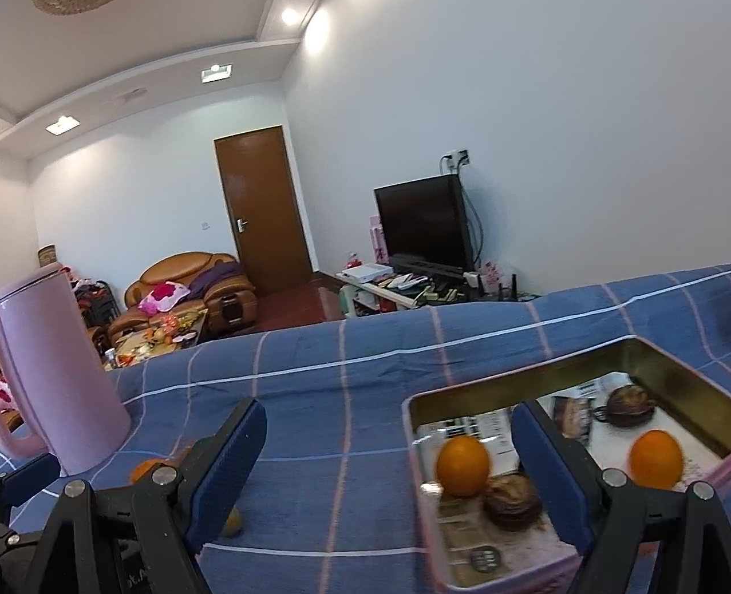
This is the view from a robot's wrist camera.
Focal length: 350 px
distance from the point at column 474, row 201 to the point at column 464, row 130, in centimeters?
Somewhere around 35 cm.
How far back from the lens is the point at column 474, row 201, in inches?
Estimated at 62 in.
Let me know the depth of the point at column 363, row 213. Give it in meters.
Around 2.79 m.
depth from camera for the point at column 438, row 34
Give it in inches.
That's 54 in.
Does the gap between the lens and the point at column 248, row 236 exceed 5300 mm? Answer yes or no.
No.
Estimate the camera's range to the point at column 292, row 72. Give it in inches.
137 in or so.
